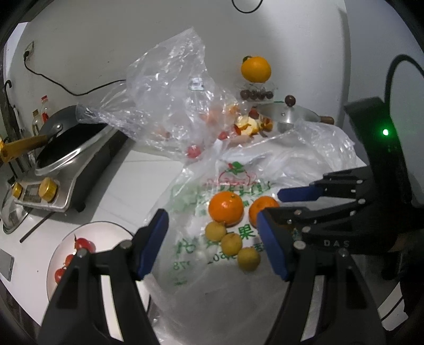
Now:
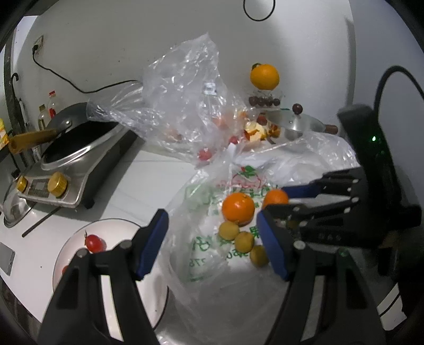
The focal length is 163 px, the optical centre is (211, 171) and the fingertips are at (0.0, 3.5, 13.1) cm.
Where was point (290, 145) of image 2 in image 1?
[280, 138]
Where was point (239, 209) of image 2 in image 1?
[226, 209]
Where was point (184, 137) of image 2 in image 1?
[172, 135]
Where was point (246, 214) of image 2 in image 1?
[233, 214]
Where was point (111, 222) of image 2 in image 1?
[98, 225]
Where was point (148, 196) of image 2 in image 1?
[135, 198]
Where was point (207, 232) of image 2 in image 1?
[193, 234]
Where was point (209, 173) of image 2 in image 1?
[194, 171]
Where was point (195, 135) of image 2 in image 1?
[182, 132]
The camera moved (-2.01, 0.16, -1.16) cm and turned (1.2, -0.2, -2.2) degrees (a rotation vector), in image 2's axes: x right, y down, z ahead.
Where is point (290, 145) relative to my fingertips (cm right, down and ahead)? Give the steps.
Match in image 1: (280, 138)
Lens distortion: small
Without the rotation = (280, 138) rotated by (-1.2, 0.2, 2.2) degrees = (282, 144)
Parallax in x = 282 - 290 = -8 px, too small to triangulate
Estimated depth ≈ 23.9 cm
Right of the camera ≈ 12.7 cm
Down from the camera ≈ -4.2 cm
From the fingertips = (right, down, depth) - fingertips = (12.7, -4.2, 23.9) - (0.0, 3.5, 13.1) = (12.7, -7.7, 10.8) cm
If I closed now, would that point be between the fingertips? no
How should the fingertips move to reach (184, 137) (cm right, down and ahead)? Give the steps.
Match in image 1: (172, 135)
Lens distortion: too large to triangulate
Estimated depth ≈ 33.4 cm
Right of the camera ≈ -5.6 cm
Down from the camera ≈ -7.2 cm
From the fingertips = (right, down, depth) - fingertips = (-5.6, -7.2, 33.4) - (0.0, 3.5, 13.1) = (-5.6, -10.7, 20.3) cm
If I closed now, would that point be between the fingertips? no
